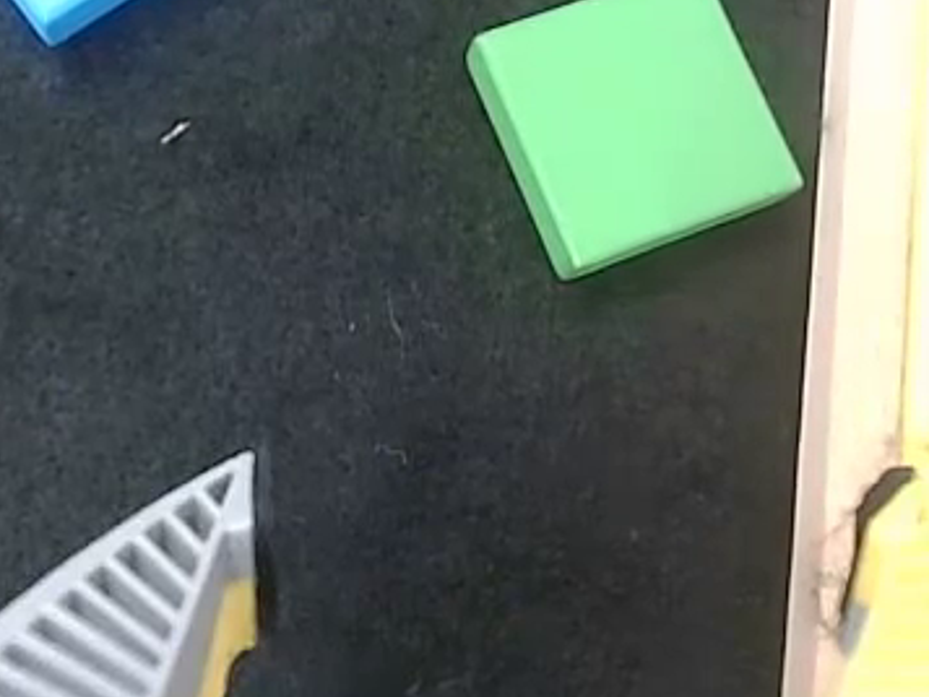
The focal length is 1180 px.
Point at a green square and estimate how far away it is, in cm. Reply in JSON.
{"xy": [636, 118], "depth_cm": 16.1}
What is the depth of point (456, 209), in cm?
16.3
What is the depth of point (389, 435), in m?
0.16
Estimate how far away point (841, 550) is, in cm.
15.3
